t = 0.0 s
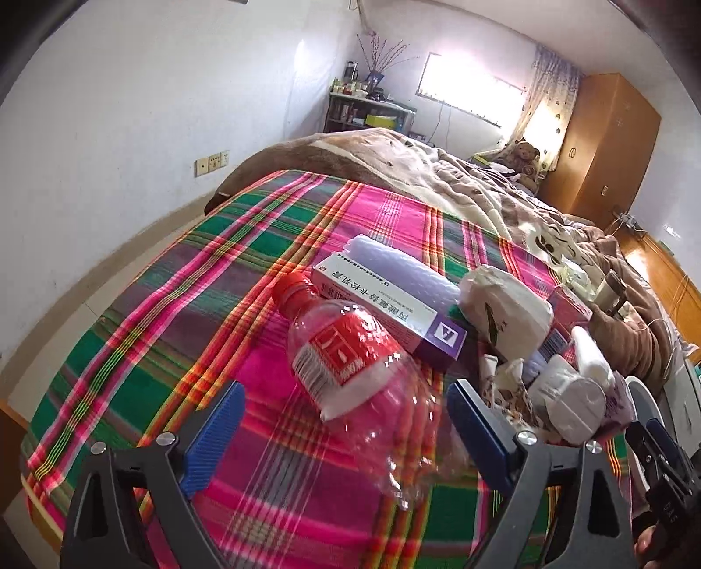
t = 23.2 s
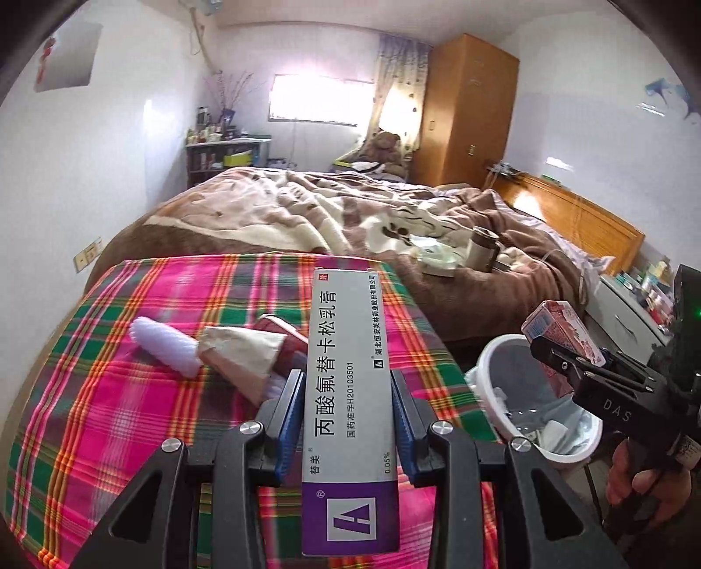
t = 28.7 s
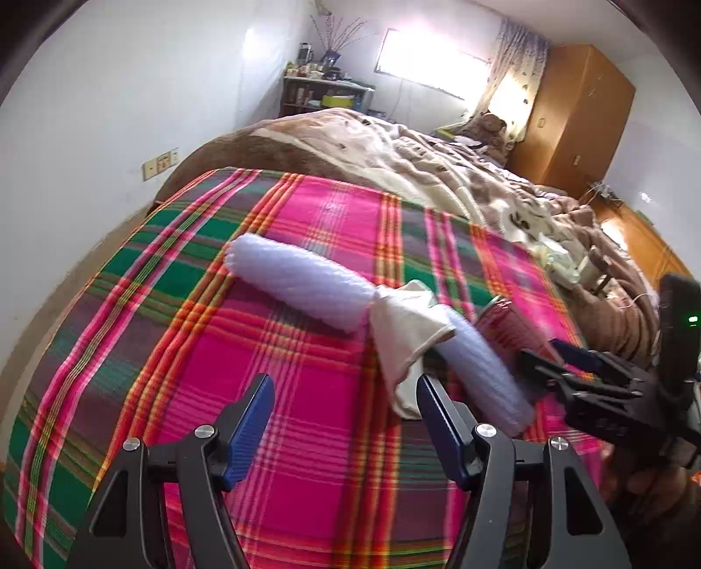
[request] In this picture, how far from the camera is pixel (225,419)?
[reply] 8.0 centimetres.
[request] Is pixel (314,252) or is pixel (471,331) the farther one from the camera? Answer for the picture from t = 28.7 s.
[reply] Pixel (314,252).
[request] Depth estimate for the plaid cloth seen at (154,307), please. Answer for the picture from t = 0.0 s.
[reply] 17.3 centimetres.
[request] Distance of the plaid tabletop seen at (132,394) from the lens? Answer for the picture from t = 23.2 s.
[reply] 20.7 centimetres.
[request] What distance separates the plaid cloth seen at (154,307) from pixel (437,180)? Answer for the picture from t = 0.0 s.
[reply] 86.6 centimetres.
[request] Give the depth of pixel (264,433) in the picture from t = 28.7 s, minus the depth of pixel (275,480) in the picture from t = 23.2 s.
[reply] 6.8 centimetres.
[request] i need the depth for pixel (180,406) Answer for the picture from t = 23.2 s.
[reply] 21.5 centimetres.
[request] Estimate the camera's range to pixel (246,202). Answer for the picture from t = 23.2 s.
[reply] 86.7 centimetres.
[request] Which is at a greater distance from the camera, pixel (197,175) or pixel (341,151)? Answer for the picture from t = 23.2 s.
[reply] Pixel (341,151).
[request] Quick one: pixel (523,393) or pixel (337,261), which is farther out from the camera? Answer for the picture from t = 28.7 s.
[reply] Pixel (337,261).
